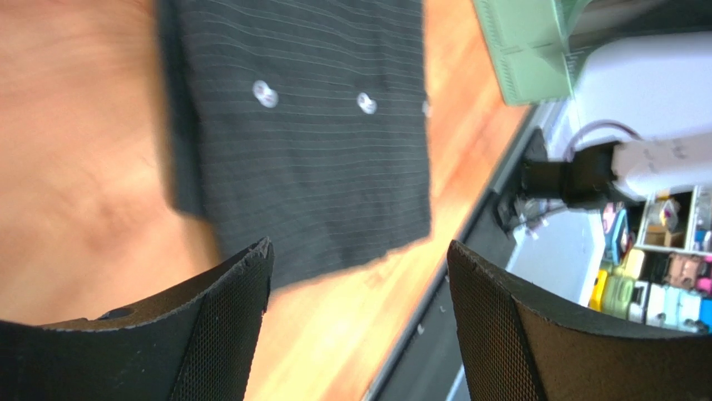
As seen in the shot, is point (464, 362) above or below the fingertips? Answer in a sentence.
Point (464, 362) appears below the fingertips in the shot.
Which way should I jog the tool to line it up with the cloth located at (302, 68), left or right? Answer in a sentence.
That's left.
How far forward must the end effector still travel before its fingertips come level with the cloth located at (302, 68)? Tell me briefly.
Roughly 15.8 centimetres.
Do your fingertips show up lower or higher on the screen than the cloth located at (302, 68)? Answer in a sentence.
In the image, the fingertips appear lower than the cloth located at (302, 68).
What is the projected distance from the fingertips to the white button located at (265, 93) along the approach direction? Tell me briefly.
Roughly 12.6 centimetres ahead of the tips.
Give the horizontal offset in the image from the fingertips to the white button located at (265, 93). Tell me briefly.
Should be 6.3 centimetres to the left.
